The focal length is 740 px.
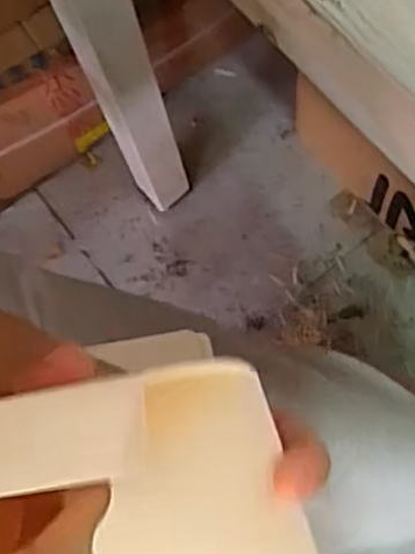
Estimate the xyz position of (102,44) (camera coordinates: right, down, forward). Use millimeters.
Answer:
(-86, -191, 600)

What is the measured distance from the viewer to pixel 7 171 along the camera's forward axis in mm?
895

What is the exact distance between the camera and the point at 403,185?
82.5 cm

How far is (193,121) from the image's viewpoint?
1.01m

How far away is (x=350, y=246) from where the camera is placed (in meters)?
0.93

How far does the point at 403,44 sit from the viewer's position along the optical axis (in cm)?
20.1

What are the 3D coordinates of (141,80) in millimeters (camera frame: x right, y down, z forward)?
(-60, -180, 670)

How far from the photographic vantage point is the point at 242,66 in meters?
1.02

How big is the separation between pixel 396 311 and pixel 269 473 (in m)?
0.72

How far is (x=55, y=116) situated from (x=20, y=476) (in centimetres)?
73.3

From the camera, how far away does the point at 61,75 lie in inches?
29.88

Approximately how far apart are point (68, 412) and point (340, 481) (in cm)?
23.8

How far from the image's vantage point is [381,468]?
36.9cm

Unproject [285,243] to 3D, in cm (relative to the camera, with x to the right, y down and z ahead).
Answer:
(9.9, -4.3, 93.5)

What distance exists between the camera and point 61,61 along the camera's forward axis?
75.2cm

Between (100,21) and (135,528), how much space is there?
1.509 feet
